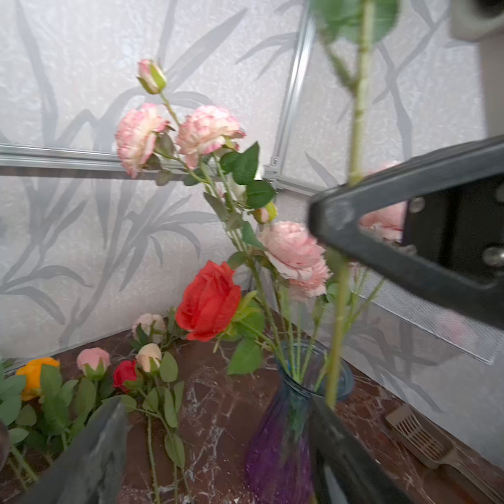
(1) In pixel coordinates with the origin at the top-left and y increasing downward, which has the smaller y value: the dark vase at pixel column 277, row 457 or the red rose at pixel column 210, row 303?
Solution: the red rose
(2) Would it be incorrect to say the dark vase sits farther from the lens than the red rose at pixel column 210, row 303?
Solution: no
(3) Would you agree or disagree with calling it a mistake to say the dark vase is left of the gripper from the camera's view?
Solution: agree
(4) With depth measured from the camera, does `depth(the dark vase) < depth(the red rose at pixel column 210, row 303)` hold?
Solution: no
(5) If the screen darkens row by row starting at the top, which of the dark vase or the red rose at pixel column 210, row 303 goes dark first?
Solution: the red rose
